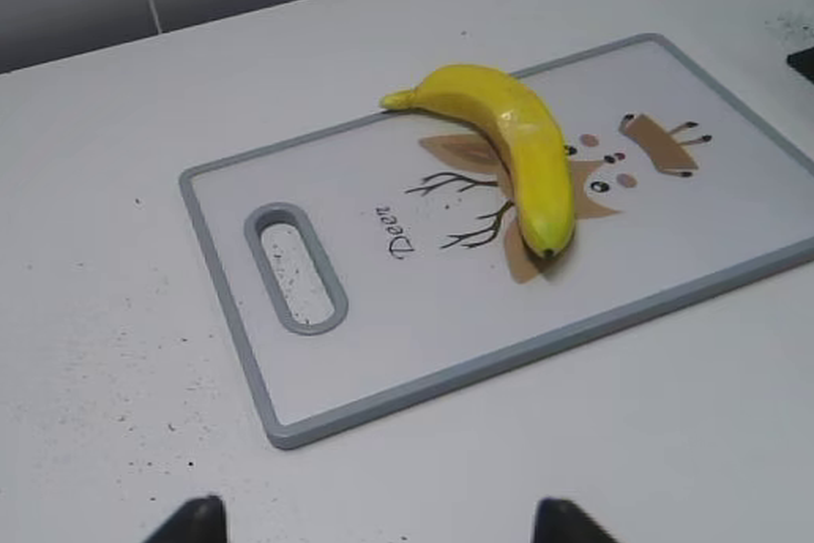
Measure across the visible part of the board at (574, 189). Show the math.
Actual size ≈ 35.5 cm
Endpoints: (224, 315), (764, 122)
Size in the image = √((764 − 224)² + (315 − 122)²) = 573 px
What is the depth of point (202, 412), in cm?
39.6
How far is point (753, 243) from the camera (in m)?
0.431
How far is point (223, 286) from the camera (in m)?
0.444
